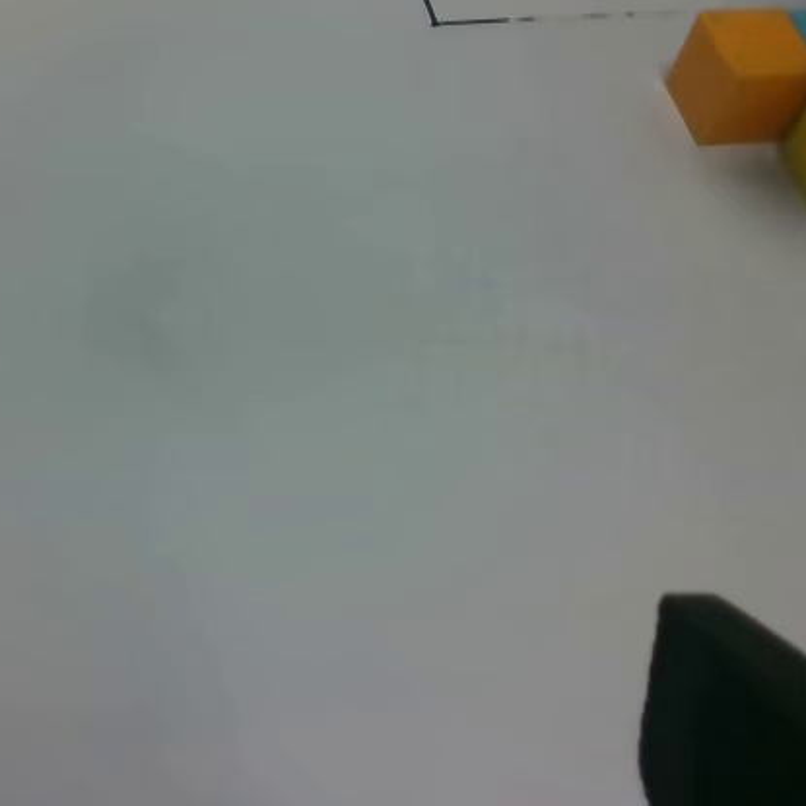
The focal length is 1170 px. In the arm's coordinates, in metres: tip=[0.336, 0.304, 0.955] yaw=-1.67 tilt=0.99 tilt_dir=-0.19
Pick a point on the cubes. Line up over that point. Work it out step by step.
Cubes: pixel (738, 72)
Spot straight below the gripper: below the image
Error right in the image ≈ 0.213 m
Error up in the image ≈ 0.302 m
Image right, in the arm's axes = (cos(yaw), sin(yaw)) = (cos(-1.67), sin(-1.67)) = (-0.099, -0.995)
Image up, in the arm's axes = (-sin(yaw), cos(yaw)) = (0.995, -0.099)
Move = error right × image right + error up × image up = 0.213 × (-0.099, -0.995) + 0.302 × (0.995, -0.099) = (0.279, -0.242) m
Goal = tip + move = (0.336, 0.304) + (0.279, -0.242) = (0.615, 0.062) m
Length of the move = √(0.279² + (-0.242)²) = 0.369 m
Lined up before the move (within 0.02 m)? 0.369 ≥ 0.02, so no
